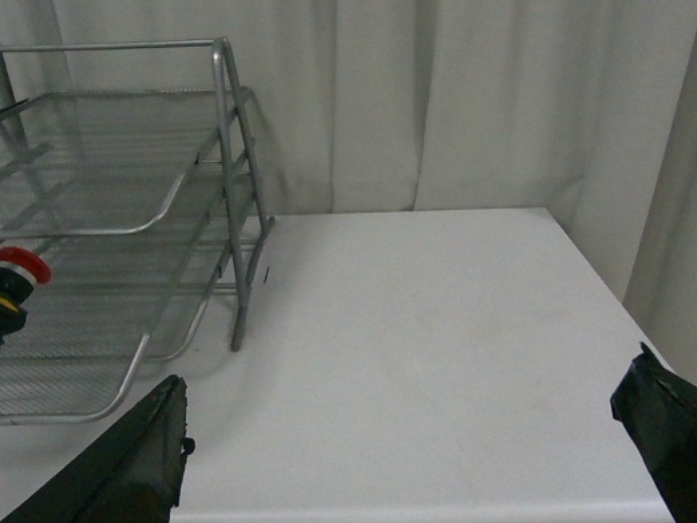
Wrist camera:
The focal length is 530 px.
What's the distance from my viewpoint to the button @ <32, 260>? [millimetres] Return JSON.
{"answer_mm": 418}
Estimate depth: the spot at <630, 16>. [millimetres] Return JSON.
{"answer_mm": 610}
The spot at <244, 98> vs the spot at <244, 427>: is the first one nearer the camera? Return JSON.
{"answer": false}
